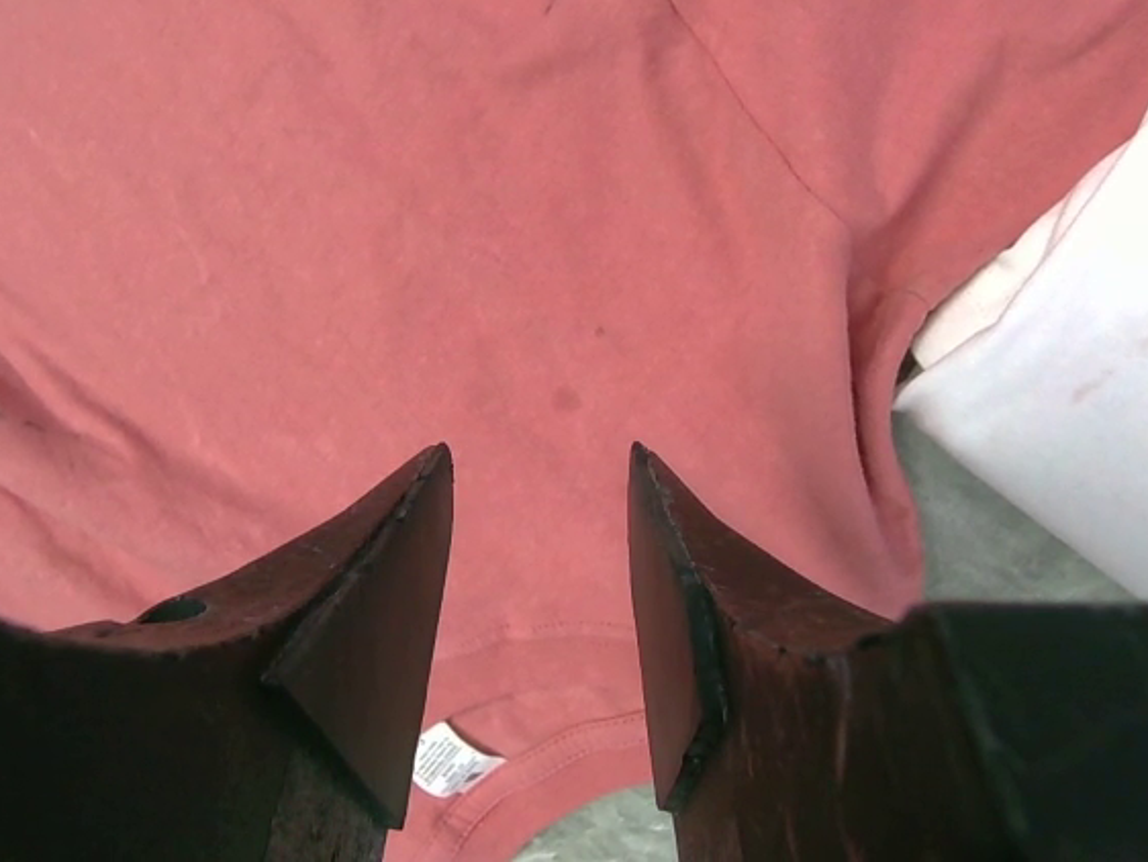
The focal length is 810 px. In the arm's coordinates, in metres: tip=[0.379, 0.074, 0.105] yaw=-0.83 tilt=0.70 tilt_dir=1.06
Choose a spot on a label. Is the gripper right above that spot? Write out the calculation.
Label: at (452, 762)
Spot straight below the gripper: (630, 366)
Offset right in the image ≈ -0.062 m
Offset up in the image ≈ -0.149 m
Image right, in the arm's axes = (cos(yaw), sin(yaw)) = (cos(-0.83), sin(-0.83)) = (0.675, -0.738)
Image up, in the arm's axes = (-sin(yaw), cos(yaw)) = (0.738, 0.675)
Move = offset right · image right + offset up · image up = -0.062 · (0.675, -0.738) + (-0.149) · (0.738, 0.675) = (-0.152, -0.055) m
Target = tip + move = (0.379, 0.074) + (-0.152, -0.055) = (0.227, 0.019) m
Distance to move = √((-0.152)² + (-0.055)²) = 0.162 m
Lined up (within 0.02 m)? 0.162 ≥ 0.02, so no
